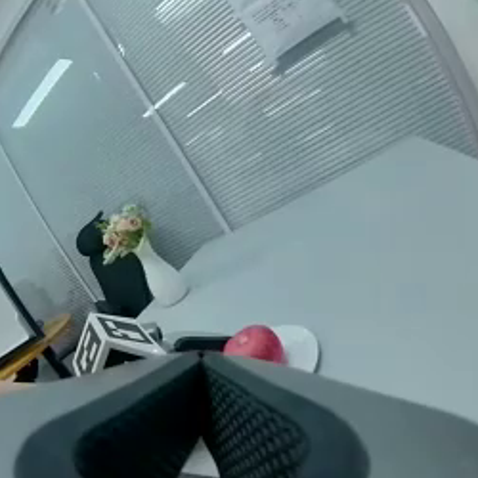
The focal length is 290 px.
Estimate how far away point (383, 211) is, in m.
0.575
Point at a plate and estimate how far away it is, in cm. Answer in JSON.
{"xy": [299, 343], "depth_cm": 37.0}
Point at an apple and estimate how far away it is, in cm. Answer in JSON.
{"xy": [253, 343], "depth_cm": 32.9}
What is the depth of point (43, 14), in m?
1.292
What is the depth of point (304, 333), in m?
0.379
